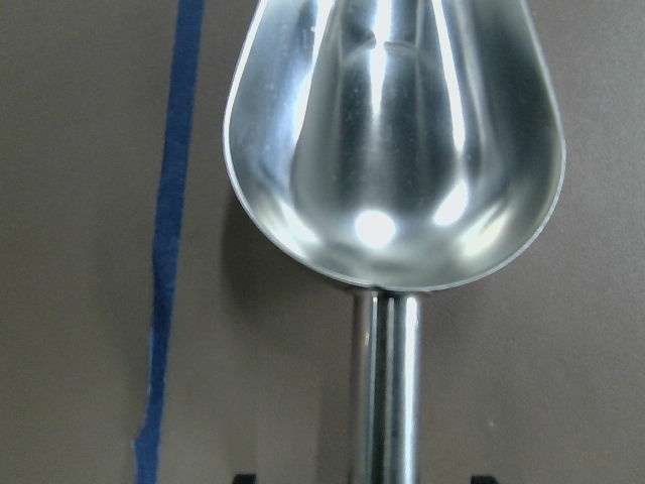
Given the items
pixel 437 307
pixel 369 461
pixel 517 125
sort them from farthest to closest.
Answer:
pixel 437 307, pixel 517 125, pixel 369 461

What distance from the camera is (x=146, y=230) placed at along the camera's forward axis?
0.172 metres

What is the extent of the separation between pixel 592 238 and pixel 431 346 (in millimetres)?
74

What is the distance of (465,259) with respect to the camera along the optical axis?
13.6 cm

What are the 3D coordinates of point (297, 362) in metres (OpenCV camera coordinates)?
(-0.009, 0.044, 0.168)

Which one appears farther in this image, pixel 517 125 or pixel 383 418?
pixel 517 125

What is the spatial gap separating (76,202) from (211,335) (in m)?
0.070

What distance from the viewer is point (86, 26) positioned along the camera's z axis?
0.179m

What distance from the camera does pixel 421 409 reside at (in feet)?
0.553

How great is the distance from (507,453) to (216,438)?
105mm

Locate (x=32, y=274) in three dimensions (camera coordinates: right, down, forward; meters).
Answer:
(-0.106, 0.012, 0.169)

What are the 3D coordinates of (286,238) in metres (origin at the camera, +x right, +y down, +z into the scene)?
(-0.010, -0.001, 0.131)

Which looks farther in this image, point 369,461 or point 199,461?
point 199,461

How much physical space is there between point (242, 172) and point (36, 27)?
0.383 ft

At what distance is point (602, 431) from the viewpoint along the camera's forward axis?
6.69 inches

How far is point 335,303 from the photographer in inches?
6.73

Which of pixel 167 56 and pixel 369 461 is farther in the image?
pixel 167 56

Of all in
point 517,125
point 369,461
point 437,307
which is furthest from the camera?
point 437,307

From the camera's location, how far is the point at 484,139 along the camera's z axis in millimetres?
157

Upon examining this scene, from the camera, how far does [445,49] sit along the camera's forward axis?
0.555ft

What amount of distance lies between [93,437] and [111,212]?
80 mm

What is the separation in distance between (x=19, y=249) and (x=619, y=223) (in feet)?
0.736

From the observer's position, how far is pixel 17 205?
0.171 metres
